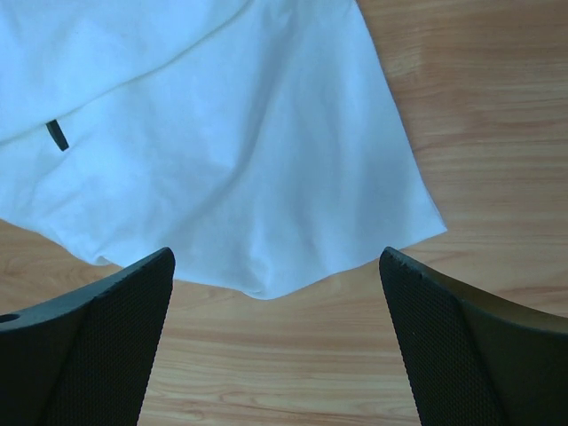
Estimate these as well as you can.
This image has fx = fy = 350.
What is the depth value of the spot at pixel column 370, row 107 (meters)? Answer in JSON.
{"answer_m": 0.189}
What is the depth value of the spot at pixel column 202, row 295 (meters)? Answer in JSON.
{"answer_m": 0.236}
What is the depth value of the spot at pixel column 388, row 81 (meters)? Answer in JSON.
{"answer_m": 0.185}
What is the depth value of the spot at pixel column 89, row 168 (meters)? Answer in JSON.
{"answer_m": 0.218}
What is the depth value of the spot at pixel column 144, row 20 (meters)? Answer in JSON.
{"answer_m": 0.196}
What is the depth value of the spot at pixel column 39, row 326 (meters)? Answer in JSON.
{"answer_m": 0.069}
